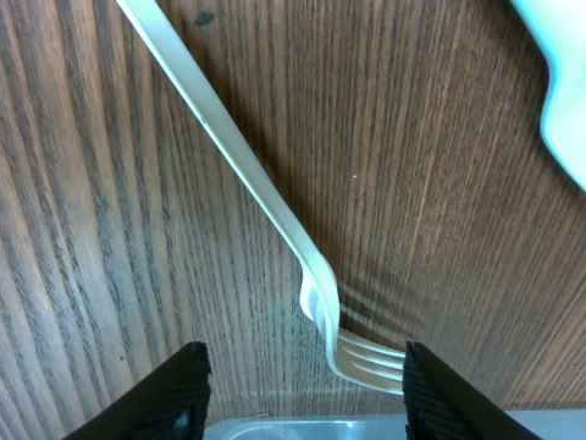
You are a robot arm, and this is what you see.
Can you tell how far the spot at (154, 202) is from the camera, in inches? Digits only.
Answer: 4.1
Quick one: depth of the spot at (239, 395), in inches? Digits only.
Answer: 5.9
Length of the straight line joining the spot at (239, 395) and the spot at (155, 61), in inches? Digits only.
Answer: 4.7
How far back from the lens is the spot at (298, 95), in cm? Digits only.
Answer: 8.9
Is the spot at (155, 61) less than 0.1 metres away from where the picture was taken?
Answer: yes
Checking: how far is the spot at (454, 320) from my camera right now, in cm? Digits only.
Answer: 12.9
